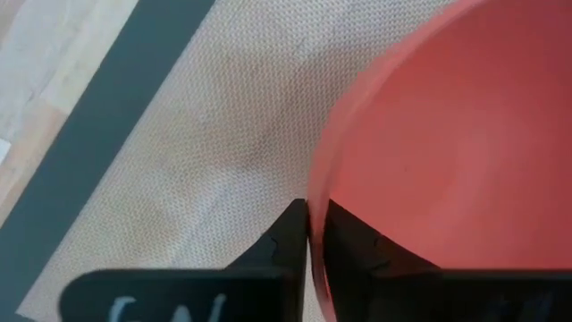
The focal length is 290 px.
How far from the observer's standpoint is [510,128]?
0.127 metres

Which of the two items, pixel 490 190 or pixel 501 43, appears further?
pixel 490 190

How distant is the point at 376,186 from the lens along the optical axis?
0.125 meters

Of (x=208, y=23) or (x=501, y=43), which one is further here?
(x=208, y=23)

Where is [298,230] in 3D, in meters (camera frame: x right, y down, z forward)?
(0.003, 0.018, 0.078)

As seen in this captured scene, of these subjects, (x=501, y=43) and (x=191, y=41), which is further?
(x=191, y=41)

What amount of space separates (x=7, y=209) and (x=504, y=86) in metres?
0.234

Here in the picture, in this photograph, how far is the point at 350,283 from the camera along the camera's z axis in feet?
0.226

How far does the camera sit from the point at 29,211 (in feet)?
0.468

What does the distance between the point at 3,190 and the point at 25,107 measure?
43 millimetres

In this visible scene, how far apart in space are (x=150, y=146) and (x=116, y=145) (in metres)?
0.016

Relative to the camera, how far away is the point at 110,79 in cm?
13.2

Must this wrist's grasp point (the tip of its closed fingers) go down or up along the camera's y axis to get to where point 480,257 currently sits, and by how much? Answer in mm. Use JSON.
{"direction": "down", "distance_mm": 26}

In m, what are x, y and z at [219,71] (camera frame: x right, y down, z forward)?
(-0.033, -0.045, 0.139)

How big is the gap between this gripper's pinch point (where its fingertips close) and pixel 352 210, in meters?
0.020

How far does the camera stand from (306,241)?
8.6 cm

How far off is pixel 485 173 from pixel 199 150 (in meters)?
0.139

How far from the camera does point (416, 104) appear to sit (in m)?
0.116

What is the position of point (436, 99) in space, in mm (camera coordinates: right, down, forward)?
(60, -26, 117)

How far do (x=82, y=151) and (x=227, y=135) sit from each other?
7.0 centimetres

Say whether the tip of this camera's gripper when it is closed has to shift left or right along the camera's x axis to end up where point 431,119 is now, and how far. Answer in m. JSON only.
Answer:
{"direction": "right", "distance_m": 0.050}

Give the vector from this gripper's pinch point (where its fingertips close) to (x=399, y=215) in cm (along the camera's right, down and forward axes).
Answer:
(4.1, 0.4, 2.3)

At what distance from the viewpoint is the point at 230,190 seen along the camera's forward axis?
0.512 ft

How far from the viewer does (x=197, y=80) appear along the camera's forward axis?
138 mm

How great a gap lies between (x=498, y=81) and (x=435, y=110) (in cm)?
2.7
